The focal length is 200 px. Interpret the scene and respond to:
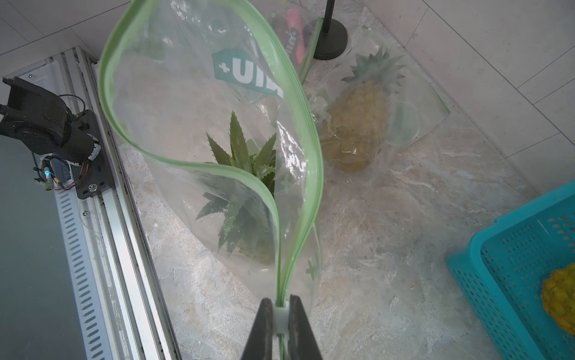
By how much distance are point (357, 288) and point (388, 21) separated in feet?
1.982

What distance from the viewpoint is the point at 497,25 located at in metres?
0.349

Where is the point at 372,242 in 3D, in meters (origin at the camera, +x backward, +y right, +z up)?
(-0.379, 0.176, -0.091)

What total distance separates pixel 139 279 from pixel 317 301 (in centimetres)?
33.4

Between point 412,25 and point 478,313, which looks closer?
point 478,313

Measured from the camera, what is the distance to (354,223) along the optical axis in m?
0.391

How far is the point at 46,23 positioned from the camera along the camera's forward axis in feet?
1.619

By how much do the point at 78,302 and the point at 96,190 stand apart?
0.200 m

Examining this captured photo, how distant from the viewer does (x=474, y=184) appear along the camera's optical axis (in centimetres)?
40.3

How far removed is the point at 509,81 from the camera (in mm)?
363

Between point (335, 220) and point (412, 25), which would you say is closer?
point (335, 220)

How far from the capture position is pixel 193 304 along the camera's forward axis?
362 mm

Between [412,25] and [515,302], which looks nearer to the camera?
[515,302]

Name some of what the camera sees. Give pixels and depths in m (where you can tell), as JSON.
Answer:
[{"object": "pineapple", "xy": [241, 152]}, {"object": "white zip slider", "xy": [282, 314], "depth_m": 0.083}]

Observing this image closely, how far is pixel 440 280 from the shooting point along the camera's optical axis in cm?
35.6

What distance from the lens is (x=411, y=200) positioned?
1.310 ft

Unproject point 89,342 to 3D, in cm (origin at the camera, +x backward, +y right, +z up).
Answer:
(-35.1, -33.1, -24.6)

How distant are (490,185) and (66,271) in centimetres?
84.8
